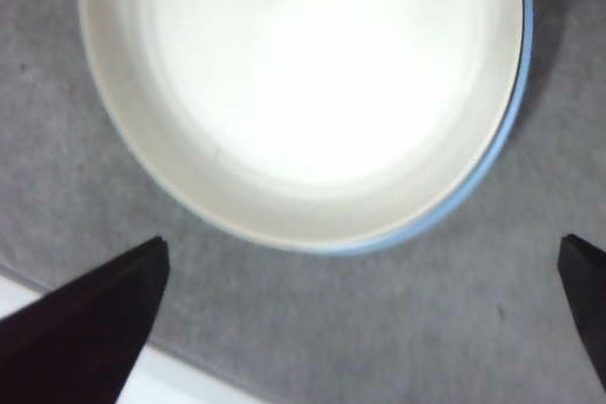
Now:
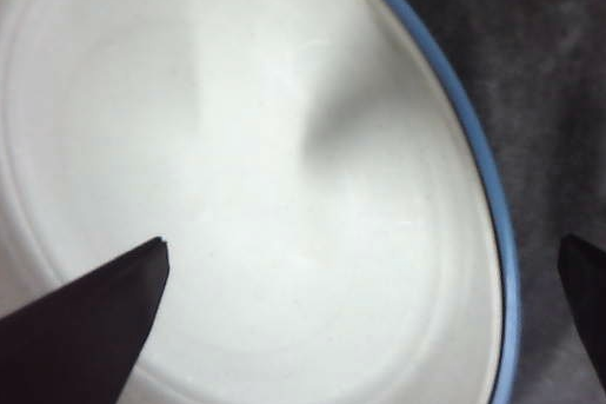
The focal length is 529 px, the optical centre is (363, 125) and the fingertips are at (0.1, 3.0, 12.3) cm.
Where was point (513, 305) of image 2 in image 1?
[530, 20]
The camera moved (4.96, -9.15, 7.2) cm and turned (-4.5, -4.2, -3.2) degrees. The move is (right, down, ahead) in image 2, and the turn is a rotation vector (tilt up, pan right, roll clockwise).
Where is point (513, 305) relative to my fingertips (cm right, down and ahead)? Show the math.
Same point in image 1: (530, 20)
Lens distortion: small
Corrected for the turn = (530, 20) rotated by (4.5, 4.2, 3.2) degrees = (584, -16)
Shift in y = -16 - 305 = -321 px
Pixels from centre = -16 - 125 = -141 px
Depth = (focal length · move down - pixels from centre · move ahead) / shift = (529 · (-9.15) - (-141) · 7.2) / (-321) = (-4840.35 - (-1015.2)) / (-321) = -3825.15 / (-321) = 11.9 cm
Right of the camera = (x - centre x) · depth / focal length = (513 - 363) · 11.9 / 529 = 3.4 cm
Down from the camera = (y - centre y) · depth / focal length = (305 - 125) · 11.9 / 529 = 4.0 cm
Offset = (right, down, depth) - fingertips = (3.4, 4.0, 11.9) - (0.1, 3.0, 12.3) = (3.3, 1.0, -0.4) cm
Would closing now pinch that exact spot? maybe
